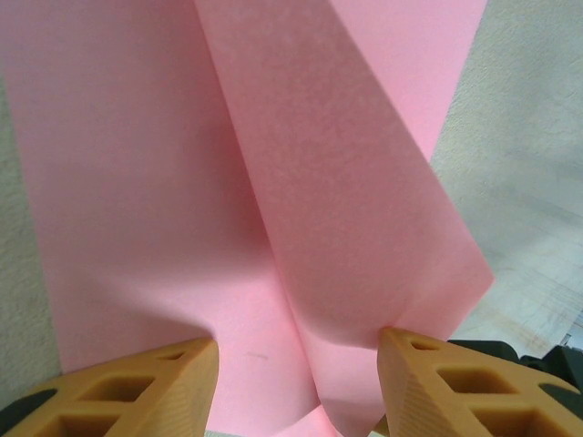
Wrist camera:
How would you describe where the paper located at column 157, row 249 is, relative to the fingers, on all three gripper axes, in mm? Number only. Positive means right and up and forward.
(-27, 35, -9)

